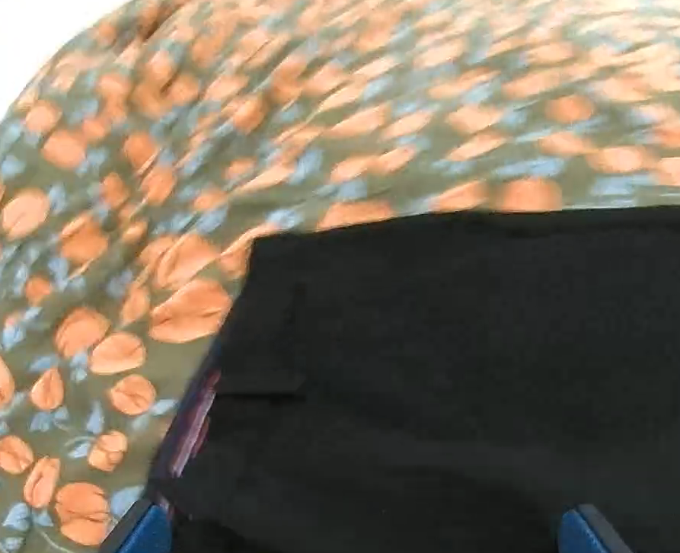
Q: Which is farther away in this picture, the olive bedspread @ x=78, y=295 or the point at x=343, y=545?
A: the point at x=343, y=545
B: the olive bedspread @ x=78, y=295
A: B
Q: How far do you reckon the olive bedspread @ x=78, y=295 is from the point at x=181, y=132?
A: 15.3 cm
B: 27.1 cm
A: B
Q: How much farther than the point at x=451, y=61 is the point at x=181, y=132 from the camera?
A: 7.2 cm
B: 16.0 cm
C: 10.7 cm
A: A
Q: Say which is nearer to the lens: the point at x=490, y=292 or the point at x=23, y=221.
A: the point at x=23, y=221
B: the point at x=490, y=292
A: B
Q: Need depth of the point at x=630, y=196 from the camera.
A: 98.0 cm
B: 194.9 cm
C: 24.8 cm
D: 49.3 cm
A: C
